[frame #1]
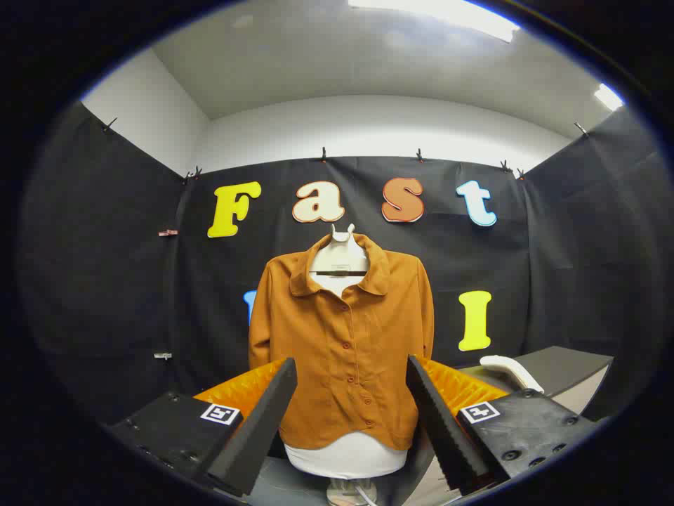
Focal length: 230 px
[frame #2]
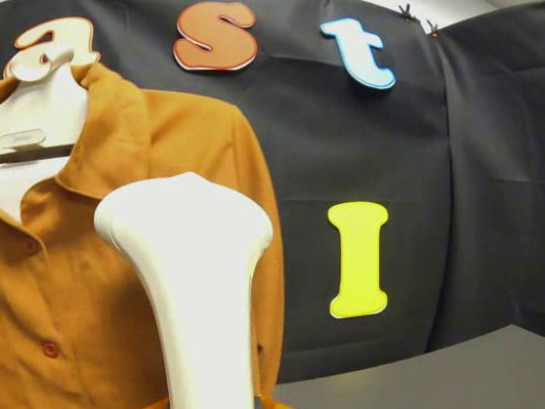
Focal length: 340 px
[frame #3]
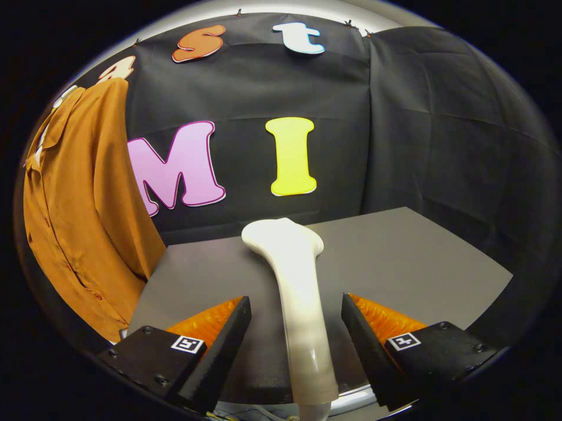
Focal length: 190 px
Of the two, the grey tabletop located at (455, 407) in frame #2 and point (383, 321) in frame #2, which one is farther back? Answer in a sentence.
I think point (383, 321) in frame #2.
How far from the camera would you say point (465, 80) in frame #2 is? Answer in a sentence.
The depth is 93.0 centimetres.
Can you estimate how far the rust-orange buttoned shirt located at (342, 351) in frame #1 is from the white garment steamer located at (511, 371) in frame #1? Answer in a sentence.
I get 42.7 centimetres.
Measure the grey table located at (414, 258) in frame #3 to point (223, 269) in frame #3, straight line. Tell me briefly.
Around 27.8 centimetres, point to point.
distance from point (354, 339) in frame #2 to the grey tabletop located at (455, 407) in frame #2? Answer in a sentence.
The distance is about 53.7 centimetres.
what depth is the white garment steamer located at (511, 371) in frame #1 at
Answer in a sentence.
The camera is 36.0 centimetres from the white garment steamer located at (511, 371) in frame #1.
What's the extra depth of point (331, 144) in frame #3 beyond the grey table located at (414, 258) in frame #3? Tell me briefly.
by 45.8 centimetres
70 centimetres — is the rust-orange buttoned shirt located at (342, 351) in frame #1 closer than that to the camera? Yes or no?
yes
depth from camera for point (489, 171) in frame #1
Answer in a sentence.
It's about 103.2 centimetres away.
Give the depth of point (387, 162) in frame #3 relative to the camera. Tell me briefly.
Somewhere near 69.5 centimetres.
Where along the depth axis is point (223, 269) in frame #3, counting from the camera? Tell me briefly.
About 25.1 centimetres from the camera.
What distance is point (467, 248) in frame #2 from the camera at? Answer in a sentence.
It's 89.6 centimetres away.
